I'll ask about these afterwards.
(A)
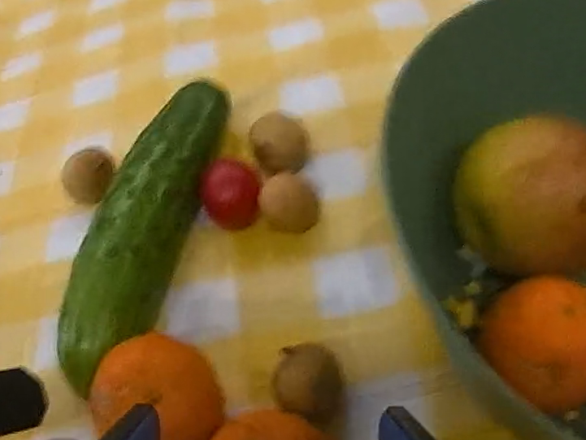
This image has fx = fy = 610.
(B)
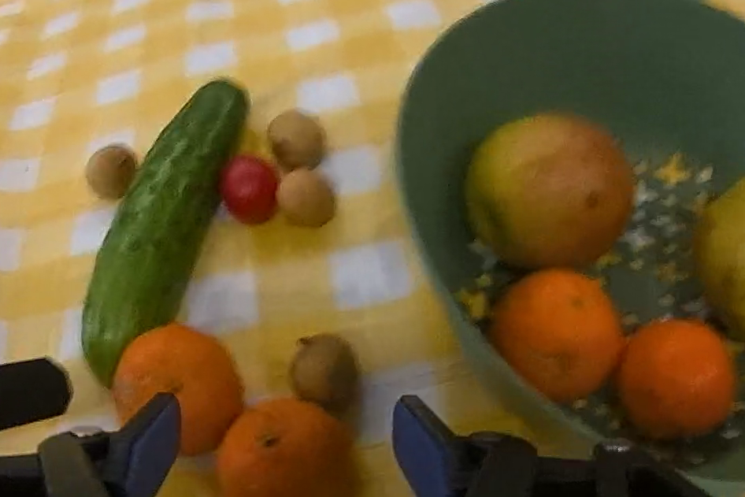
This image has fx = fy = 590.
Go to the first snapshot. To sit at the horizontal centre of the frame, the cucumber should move right.
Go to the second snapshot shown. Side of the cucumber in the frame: left.
